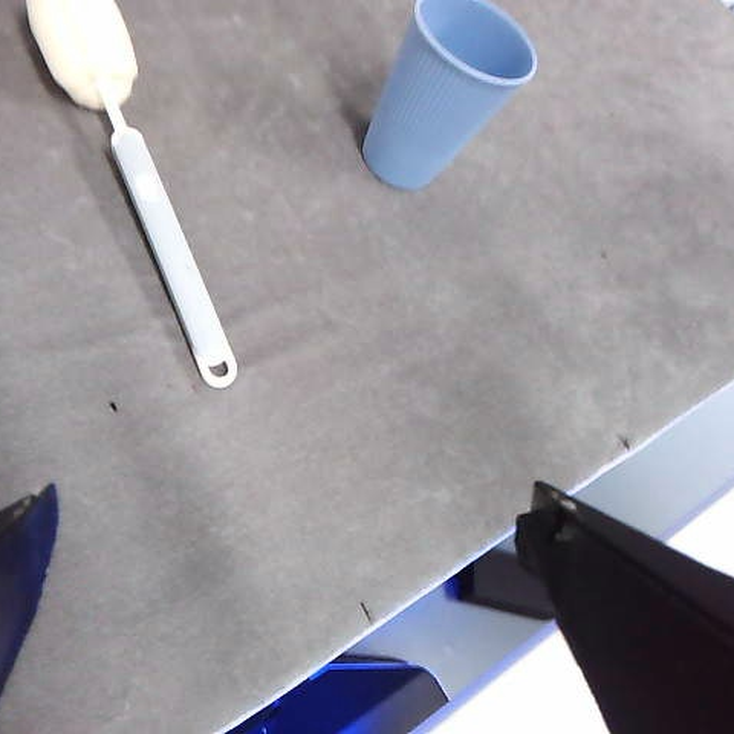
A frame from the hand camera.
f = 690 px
viewer distance to the cup at (488, 60) ... 46.3 cm
viewer distance to the handle at (179, 268) ... 37.3 cm
the cup at (488, 60) left/right from fingers ... 12.9 cm right
TCP vertical move in camera frame for the cup at (488, 60) ... Up
the handle at (179, 268) left/right from fingers ... 6.2 cm left
